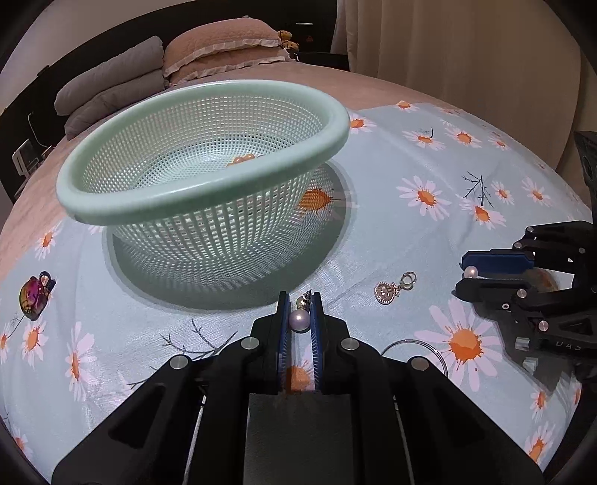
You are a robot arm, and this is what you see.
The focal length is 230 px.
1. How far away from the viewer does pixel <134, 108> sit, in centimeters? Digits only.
14.9
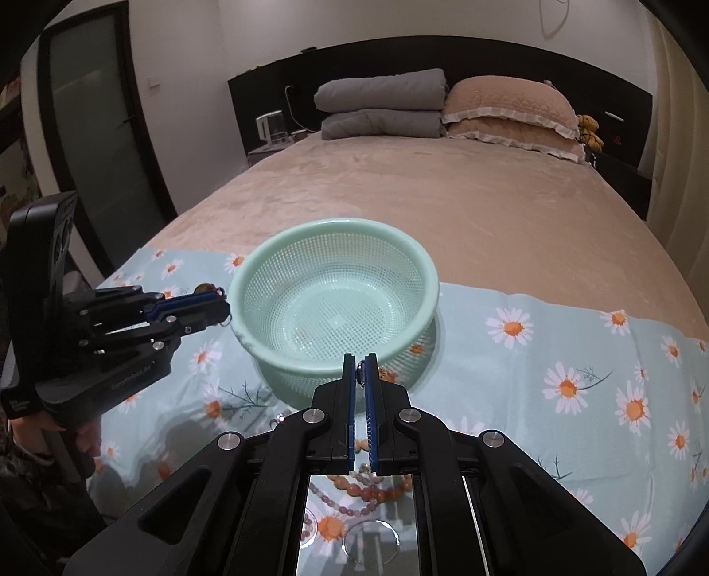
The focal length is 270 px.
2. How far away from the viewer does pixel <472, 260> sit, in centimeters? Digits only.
36.8
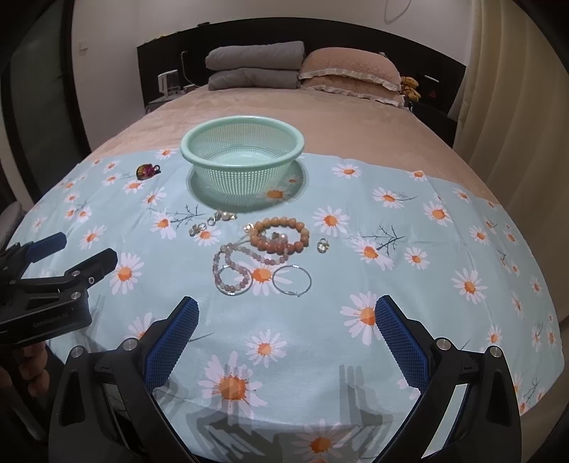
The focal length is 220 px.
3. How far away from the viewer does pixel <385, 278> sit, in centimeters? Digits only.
24.8
